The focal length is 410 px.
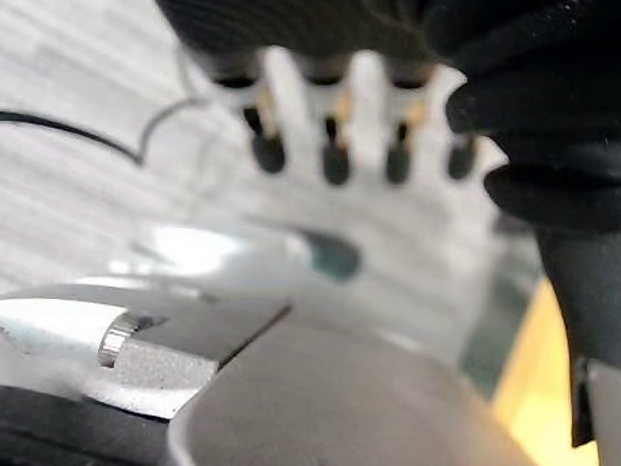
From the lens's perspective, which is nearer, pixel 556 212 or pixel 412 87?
pixel 556 212

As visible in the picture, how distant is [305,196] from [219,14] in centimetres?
42.8

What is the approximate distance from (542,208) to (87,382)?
0.327 ft

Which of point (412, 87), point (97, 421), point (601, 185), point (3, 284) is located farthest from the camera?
point (3, 284)

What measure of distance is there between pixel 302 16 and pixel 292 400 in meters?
0.092

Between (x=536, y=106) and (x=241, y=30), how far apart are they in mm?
82

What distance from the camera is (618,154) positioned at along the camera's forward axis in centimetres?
5.5

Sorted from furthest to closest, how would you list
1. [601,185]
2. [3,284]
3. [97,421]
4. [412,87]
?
[3,284], [412,87], [97,421], [601,185]

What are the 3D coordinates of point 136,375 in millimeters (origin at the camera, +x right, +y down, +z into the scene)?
(-38, 32, 93)

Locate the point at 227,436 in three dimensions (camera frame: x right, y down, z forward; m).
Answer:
(-0.015, 0.037, 0.073)

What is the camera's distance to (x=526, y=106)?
62 millimetres

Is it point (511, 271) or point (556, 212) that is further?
point (511, 271)

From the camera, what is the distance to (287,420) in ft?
0.266

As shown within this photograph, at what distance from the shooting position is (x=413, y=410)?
0.321 feet

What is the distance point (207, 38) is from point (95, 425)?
0.099 m

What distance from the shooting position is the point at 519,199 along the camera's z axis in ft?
0.236

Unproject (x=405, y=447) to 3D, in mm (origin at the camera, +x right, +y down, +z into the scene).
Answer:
(20, 45, 82)

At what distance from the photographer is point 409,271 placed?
1.832 ft

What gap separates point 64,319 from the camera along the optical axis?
101mm

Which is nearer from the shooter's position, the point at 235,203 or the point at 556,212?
the point at 556,212

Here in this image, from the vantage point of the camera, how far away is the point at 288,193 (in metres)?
0.532

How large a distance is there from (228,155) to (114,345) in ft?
1.467

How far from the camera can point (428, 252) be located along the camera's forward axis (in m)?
0.564
